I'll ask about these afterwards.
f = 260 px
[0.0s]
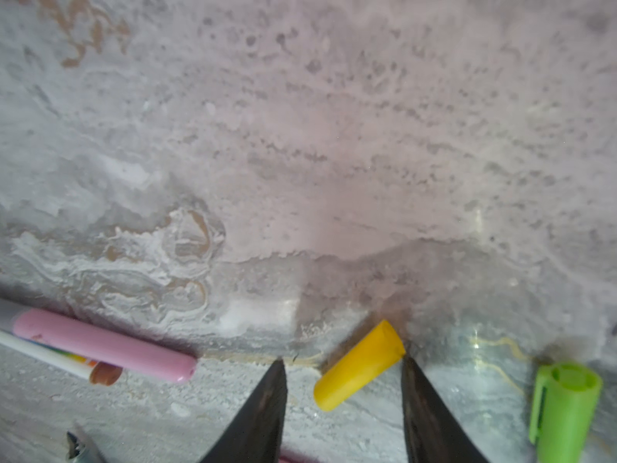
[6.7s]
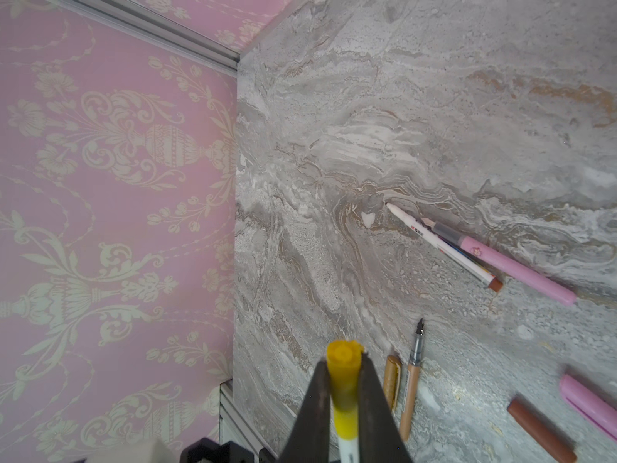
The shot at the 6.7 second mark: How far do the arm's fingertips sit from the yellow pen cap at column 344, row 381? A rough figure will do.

approx. 0.01 meters

